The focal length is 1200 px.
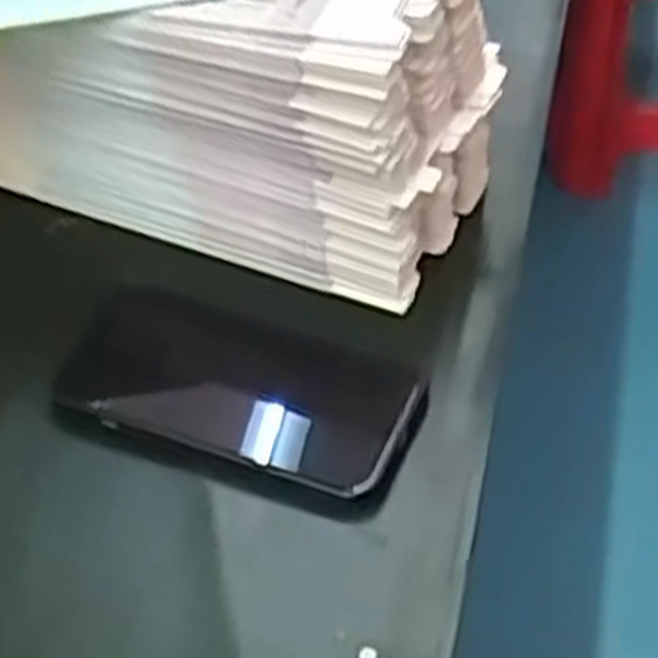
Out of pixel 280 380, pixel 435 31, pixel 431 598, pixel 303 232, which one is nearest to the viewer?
pixel 431 598

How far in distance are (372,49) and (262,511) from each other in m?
0.182

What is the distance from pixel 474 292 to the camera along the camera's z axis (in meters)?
0.552

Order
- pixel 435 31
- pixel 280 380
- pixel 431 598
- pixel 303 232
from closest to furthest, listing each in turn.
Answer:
pixel 431 598 → pixel 435 31 → pixel 303 232 → pixel 280 380

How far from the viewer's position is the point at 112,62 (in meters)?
0.509

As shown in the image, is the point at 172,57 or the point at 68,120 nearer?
the point at 172,57

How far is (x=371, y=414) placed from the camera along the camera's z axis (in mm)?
585

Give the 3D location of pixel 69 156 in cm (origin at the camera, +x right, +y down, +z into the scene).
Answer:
(-12.3, -8.3, 57.3)

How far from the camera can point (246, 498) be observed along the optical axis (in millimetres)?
473

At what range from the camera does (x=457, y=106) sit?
533mm

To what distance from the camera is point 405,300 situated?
53.2cm

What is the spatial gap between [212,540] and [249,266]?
14.9cm

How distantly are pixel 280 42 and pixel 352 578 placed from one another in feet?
0.672

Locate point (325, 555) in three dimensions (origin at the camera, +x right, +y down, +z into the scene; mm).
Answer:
(-1, 84, 450)

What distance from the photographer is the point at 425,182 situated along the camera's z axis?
49.6 centimetres

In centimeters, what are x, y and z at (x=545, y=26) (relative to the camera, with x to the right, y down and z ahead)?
(12.4, -17.4, 68.0)

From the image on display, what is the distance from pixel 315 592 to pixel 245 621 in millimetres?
28

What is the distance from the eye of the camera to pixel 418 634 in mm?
425

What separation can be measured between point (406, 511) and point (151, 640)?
105mm

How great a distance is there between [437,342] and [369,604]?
138 millimetres

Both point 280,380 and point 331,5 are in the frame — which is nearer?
point 331,5

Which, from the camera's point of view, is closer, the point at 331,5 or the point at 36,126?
the point at 331,5

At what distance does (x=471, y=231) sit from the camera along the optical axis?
571 mm
